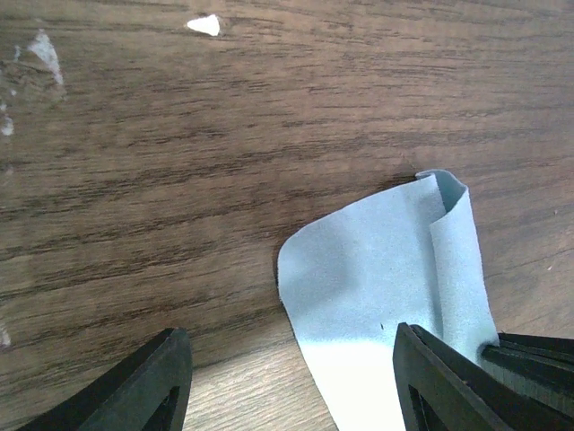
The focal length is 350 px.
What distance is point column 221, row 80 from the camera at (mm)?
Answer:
Roughly 93 mm.
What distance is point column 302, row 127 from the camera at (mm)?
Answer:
Roughly 105 mm.
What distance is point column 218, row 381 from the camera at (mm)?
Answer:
Roughly 104 mm.
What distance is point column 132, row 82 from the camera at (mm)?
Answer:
Roughly 84 mm.
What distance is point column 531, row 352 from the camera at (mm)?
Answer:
Roughly 112 mm.
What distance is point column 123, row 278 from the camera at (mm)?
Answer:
Roughly 89 mm.
